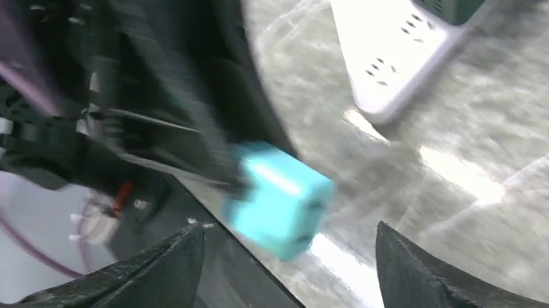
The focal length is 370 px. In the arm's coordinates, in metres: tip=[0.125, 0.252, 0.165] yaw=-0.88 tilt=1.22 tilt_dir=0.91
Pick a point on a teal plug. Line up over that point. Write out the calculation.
Teal plug: at (280, 212)
Spot straight below the gripper: (300, 236)
Gap right in the picture ~ -0.006 m
Gap up in the picture ~ 0.010 m
Picture right, in the arm's axes = (cos(yaw), sin(yaw)) = (cos(-0.88), sin(-0.88)) = (0.637, -0.771)
Picture up, in the arm's axes = (-sin(yaw), cos(yaw)) = (0.771, 0.637)
Move = gap right * picture right + gap up * picture up = -0.006 * (0.637, -0.771) + 0.010 * (0.771, 0.637) = (0.004, 0.011) m
New position = tip + move = (0.125, 0.252) + (0.004, 0.011) = (0.129, 0.263) m
Distance to move = sqrt(0.004**2 + 0.011**2) = 0.012 m
Lined up before the move (within 0.02 m)? 0.012 < 0.02, so yes
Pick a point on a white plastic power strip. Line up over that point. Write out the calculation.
White plastic power strip: at (393, 43)
Spot straight below the gripper: (300, 236)
Gap right in the picture ~ 0.016 m
Gap up in the picture ~ 0.166 m
Picture right, in the arm's axes = (cos(yaw), sin(yaw)) = (cos(-0.88), sin(-0.88)) = (0.637, -0.771)
Picture up, in the arm's axes = (-sin(yaw), cos(yaw)) = (0.771, 0.637)
Move = gap right * picture right + gap up * picture up = 0.016 * (0.637, -0.771) + 0.166 * (0.771, 0.637) = (0.138, 0.093) m
New position = tip + move = (0.125, 0.252) + (0.138, 0.093) = (0.263, 0.345) m
Distance to move = sqrt(0.138**2 + 0.093**2) = 0.166 m
Lined up before the move (within 0.02 m)? 0.166 >= 0.02, so no
